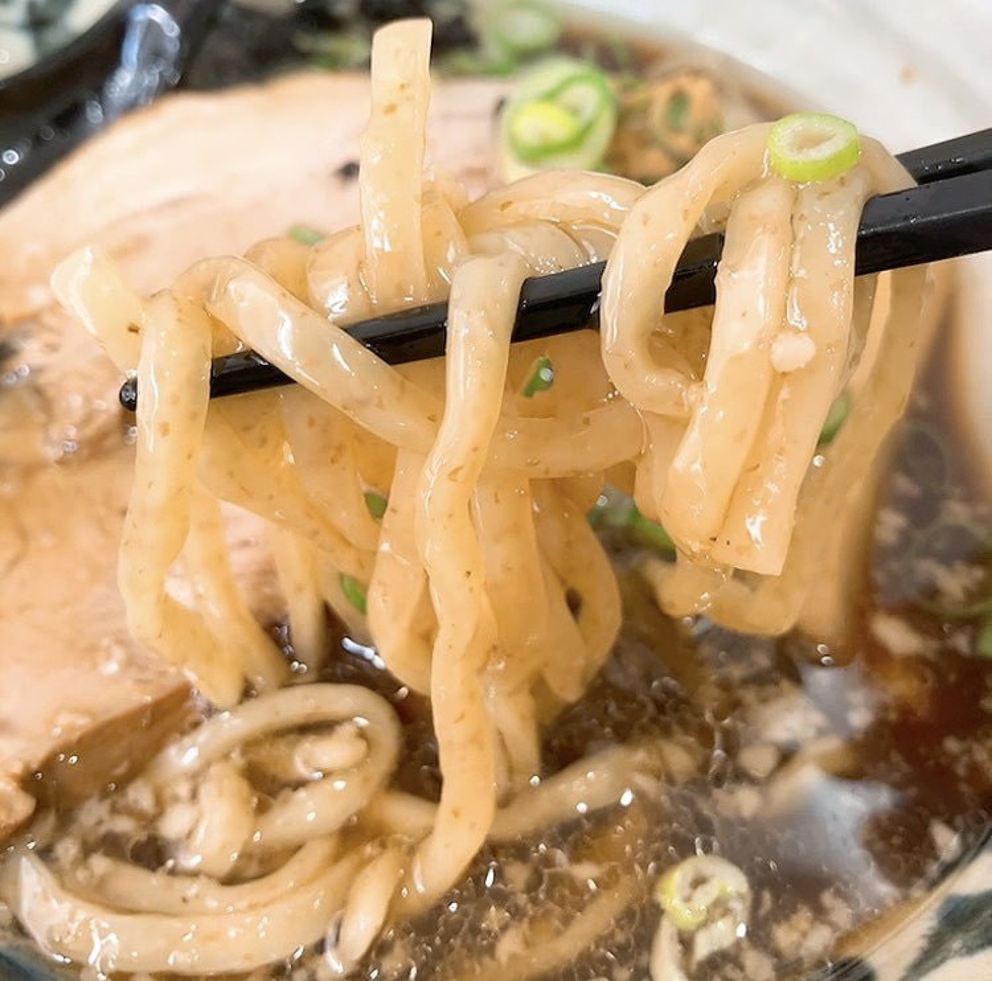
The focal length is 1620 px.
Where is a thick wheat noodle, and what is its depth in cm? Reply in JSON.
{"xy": [466, 566], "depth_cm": 13.9}
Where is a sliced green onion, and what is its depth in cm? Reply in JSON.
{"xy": [557, 118], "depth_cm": 21.5}
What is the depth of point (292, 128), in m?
0.231
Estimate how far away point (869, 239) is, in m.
0.128
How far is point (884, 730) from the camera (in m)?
0.171
